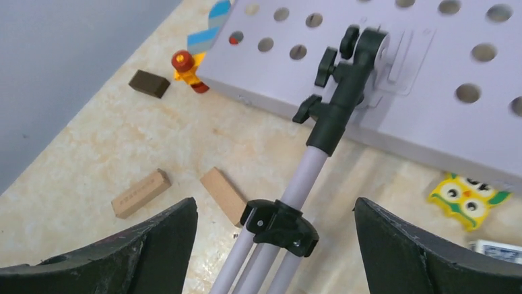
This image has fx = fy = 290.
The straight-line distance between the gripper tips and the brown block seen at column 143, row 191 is 27.2 cm.
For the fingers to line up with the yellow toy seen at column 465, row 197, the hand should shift 17.2 cm right.
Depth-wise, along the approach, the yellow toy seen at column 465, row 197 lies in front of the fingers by 6.8 cm.
